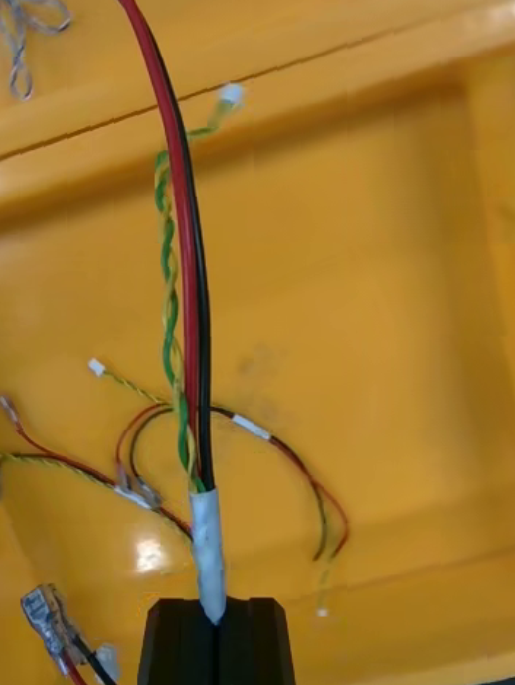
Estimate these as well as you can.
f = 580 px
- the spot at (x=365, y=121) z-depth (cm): 28
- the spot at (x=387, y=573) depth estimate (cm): 35
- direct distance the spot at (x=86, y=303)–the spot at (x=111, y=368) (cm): 4
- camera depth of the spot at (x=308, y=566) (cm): 35
